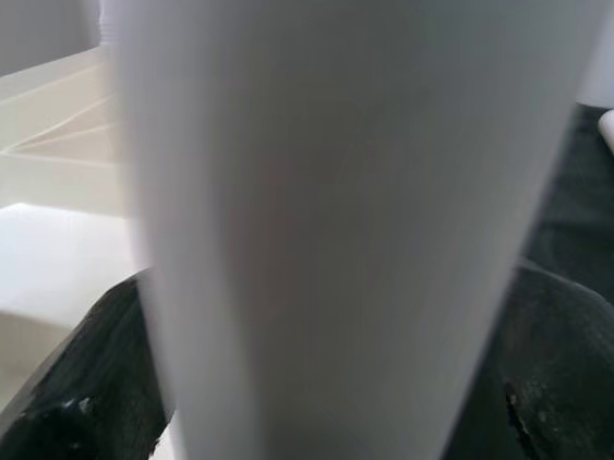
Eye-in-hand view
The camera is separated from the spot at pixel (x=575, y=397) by 6.8 centimetres.
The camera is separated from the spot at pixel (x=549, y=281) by 8.3 centimetres.
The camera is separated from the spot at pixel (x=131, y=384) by 7.0 centimetres.
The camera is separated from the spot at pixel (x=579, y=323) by 7.1 centimetres.
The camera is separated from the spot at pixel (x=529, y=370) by 7.5 centimetres.
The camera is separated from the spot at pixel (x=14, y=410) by 6.7 centimetres.
